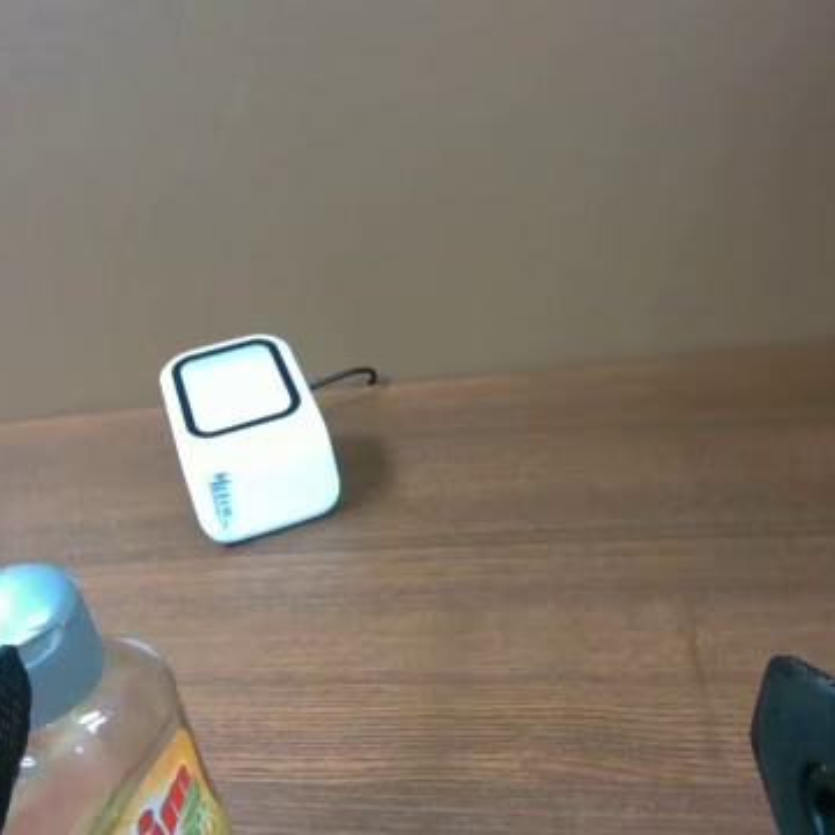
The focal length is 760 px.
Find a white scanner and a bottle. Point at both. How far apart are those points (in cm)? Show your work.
White scanner: at (251, 439), depth ≈ 45.1 cm
Bottle: at (112, 778), depth ≈ 16.9 cm
Difference across the image ≈ 7.1 cm
Depth difference = 45.1 - 16.9 = 28.2 cm
Distance = √(difference across the image² + depth difference²) = √(7.1² + 28.2²) = 29.1 cm
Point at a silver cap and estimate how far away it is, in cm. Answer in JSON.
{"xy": [19, 606], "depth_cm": 16.0}
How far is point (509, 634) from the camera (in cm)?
35.5
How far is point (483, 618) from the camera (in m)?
0.367
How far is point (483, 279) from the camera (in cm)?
58.6
